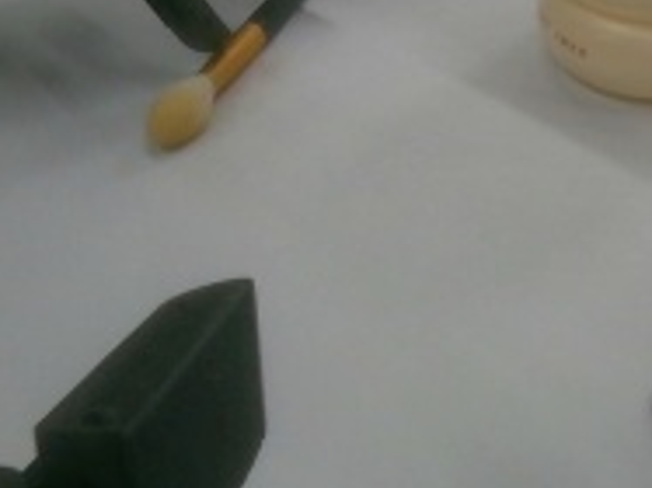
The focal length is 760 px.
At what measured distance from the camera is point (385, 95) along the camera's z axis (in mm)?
313

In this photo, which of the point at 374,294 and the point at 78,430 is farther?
the point at 374,294

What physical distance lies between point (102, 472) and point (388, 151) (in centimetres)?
22.8

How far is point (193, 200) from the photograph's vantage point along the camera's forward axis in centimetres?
28.8

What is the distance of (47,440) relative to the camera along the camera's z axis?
69mm

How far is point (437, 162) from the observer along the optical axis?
0.904 ft

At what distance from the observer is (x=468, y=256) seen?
9.37 inches

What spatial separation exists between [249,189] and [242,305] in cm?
19.2

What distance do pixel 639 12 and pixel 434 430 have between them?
0.518 feet

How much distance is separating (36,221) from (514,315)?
0.594 ft

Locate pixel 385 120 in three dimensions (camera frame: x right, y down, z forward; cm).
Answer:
(2.4, -4.9, 30.1)

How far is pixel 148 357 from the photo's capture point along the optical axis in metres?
0.081

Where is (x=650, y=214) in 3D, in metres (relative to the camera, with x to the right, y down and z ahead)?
(0.105, -0.010, 0.234)

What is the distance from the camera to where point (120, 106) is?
34.5cm

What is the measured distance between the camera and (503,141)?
0.276m

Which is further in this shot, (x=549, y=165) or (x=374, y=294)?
(x=549, y=165)

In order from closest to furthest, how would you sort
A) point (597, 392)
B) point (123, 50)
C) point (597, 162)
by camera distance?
1. point (597, 392)
2. point (597, 162)
3. point (123, 50)
